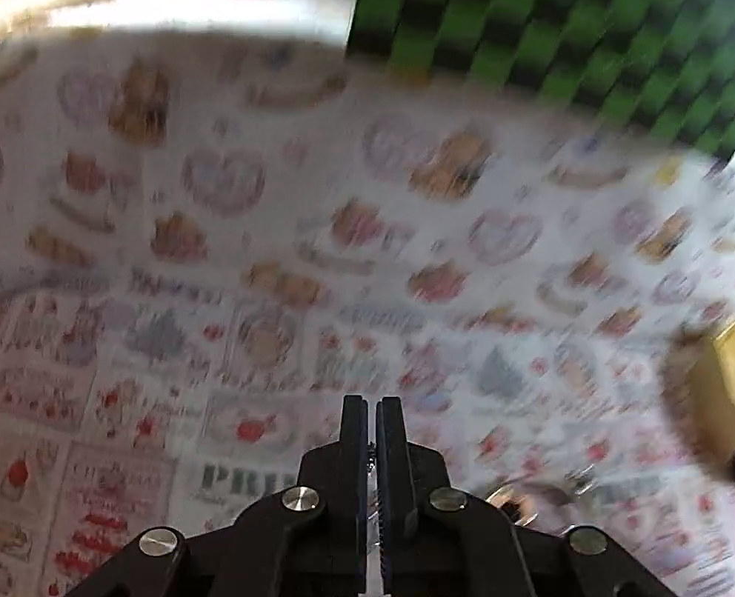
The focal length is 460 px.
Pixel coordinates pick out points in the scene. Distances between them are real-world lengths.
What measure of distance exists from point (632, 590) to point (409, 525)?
41mm

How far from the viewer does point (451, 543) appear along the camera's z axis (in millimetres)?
72

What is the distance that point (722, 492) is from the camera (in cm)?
19.4

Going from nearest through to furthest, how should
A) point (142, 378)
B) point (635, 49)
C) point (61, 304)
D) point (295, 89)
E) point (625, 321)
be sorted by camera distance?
point (635, 49)
point (295, 89)
point (142, 378)
point (61, 304)
point (625, 321)

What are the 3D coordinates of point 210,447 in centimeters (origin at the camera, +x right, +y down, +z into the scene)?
(-6.5, 6.2, 17.4)

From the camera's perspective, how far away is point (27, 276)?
0.214 m

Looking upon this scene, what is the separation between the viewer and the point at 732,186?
7.16 inches

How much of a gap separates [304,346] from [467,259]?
91 millimetres

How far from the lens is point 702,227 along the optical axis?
0.670 feet

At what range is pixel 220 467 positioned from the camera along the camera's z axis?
6.63 inches

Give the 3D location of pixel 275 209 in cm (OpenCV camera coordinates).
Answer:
(-4.1, -3.9, 19.5)

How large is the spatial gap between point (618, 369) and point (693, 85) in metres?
0.179

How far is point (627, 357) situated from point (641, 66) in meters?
0.194

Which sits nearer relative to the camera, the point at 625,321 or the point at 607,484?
the point at 607,484

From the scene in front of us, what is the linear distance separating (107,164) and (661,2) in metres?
0.227

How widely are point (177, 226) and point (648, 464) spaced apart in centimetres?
27.5

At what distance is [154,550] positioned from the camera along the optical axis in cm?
6.2

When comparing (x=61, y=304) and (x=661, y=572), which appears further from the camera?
(x=61, y=304)

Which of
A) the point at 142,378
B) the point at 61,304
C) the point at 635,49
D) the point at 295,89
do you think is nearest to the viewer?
the point at 635,49

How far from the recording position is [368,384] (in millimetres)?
211

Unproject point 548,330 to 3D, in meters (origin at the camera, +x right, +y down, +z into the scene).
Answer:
(0.110, 0.020, 0.260)

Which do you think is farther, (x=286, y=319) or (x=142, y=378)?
(x=286, y=319)

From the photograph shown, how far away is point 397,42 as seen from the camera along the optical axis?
125 mm
